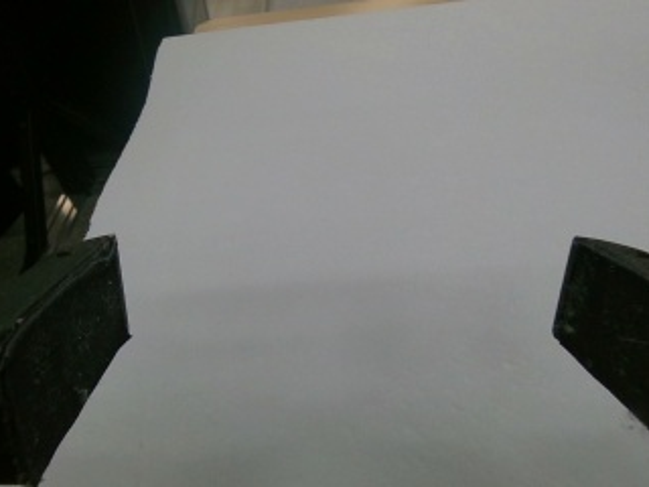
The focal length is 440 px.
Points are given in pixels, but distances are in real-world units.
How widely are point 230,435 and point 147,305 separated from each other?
2.43 inches

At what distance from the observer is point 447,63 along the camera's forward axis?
0.286 metres

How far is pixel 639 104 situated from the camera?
0.239 metres

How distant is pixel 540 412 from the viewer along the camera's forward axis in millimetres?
126

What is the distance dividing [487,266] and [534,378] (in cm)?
4.5

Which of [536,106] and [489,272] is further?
[536,106]

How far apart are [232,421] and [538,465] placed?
0.272 ft

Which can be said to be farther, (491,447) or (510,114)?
(510,114)

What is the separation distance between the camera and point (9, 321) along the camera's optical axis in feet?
0.193

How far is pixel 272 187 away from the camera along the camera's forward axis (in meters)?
0.207

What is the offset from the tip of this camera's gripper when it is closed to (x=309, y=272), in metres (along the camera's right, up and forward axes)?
(-0.008, -0.005, 0.054)

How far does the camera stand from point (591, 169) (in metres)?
0.202

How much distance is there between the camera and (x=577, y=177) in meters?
0.199

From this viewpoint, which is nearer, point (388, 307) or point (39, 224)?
point (388, 307)

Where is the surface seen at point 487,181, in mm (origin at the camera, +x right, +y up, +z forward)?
(72, 28, 200)

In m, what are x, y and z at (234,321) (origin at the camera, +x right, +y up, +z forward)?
(-0.032, -0.028, 0.154)

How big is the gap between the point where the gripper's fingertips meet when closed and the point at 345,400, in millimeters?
45

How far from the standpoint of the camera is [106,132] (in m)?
1.503

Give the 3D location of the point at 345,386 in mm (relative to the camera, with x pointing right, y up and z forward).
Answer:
(6, -44, 135)

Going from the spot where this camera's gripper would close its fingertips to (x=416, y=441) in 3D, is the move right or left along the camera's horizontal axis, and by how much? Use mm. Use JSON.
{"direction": "right", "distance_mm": 23}

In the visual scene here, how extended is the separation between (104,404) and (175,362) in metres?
0.025

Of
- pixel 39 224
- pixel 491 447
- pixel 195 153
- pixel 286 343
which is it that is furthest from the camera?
pixel 39 224

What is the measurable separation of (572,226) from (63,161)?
175.7 centimetres

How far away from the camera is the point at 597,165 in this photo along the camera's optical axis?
20.5cm

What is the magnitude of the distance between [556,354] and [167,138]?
0.212 m

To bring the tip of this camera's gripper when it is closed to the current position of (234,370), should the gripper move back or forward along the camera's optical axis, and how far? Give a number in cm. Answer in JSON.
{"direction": "forward", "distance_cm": 2.7}

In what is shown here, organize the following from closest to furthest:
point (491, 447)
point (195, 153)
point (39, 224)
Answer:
point (491, 447) < point (195, 153) < point (39, 224)
